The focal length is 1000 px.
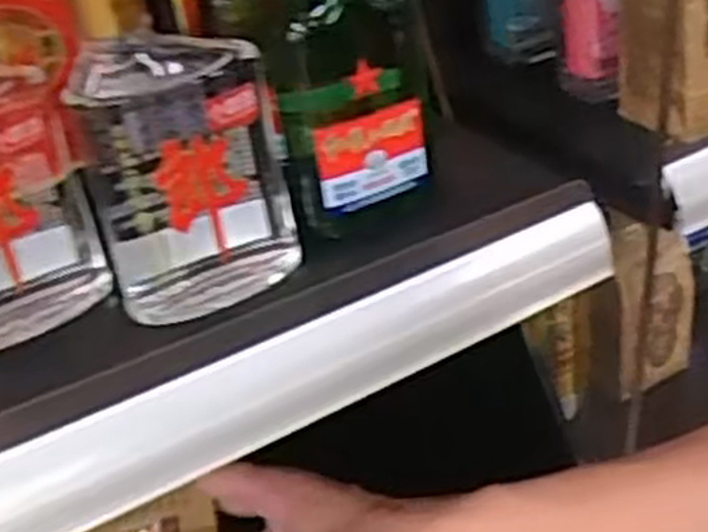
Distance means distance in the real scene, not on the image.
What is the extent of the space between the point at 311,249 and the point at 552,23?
230 mm

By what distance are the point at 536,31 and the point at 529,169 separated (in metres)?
0.12

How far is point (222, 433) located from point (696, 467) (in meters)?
0.21

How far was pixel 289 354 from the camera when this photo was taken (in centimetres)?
36.2

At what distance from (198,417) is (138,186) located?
0.09 metres

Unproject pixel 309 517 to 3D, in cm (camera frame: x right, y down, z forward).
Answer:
(-1.9, 11.8, 48.2)

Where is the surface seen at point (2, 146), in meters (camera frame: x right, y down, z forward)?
(-0.117, -0.041, 0.359)

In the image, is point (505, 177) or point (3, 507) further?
point (505, 177)

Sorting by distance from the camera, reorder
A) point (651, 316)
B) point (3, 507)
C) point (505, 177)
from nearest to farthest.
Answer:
point (3, 507) → point (505, 177) → point (651, 316)

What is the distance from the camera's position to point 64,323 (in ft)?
1.31

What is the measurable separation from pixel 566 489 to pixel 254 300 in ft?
0.55

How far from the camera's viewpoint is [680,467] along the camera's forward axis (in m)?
0.43

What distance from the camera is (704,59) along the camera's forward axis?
17.62 inches

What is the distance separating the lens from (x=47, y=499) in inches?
13.13

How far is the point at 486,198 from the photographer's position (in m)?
0.47

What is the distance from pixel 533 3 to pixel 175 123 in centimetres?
25.6

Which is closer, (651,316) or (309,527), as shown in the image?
(309,527)

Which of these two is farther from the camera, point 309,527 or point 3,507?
point 309,527

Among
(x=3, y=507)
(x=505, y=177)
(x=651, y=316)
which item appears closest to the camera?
(x=3, y=507)

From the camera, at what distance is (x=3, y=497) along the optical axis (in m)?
0.33

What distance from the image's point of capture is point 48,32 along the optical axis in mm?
398

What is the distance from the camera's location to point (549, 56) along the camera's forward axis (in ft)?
1.88

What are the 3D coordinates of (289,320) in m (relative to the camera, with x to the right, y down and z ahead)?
(-0.021, 0.019, 0.363)
